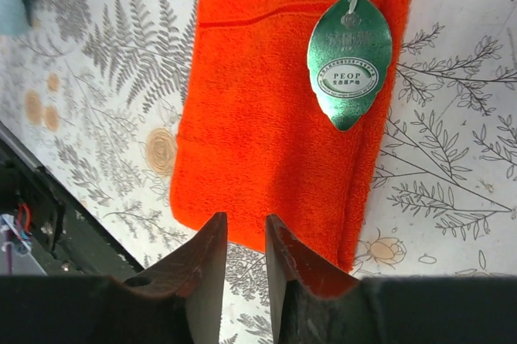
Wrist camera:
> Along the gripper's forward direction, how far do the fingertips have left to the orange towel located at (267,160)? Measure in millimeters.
54
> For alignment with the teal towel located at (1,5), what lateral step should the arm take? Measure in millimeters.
left by 244
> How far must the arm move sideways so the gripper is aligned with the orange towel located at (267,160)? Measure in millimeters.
right by 13
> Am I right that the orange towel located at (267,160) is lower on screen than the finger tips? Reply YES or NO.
NO
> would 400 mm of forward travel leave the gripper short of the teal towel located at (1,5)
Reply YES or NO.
NO
